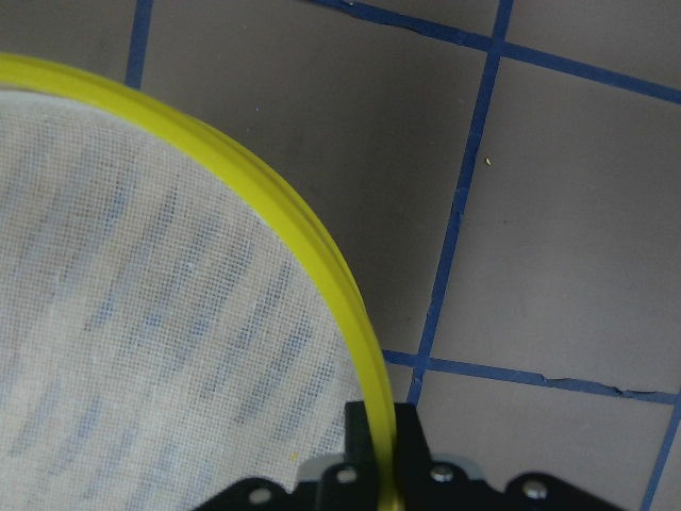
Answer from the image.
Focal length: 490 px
Measure the spot at column 425, row 17 to the spot at column 452, row 106, straight line.
1) 1.4 inches
2) 2.5 inches
2
Estimate depth: the spot at column 638, row 80.
1) 6.9 inches
2) 10.0 inches
3) 14.4 inches
4) 4.8 inches
3
does the spot at column 15, row 349 sit closer to the lens than the spot at column 452, row 106 does
1) Yes
2) No
1
which of the spot at column 115, row 191 and the spot at column 478, row 98 does the camera see from farther away
1) the spot at column 115, row 191
2) the spot at column 478, row 98
2
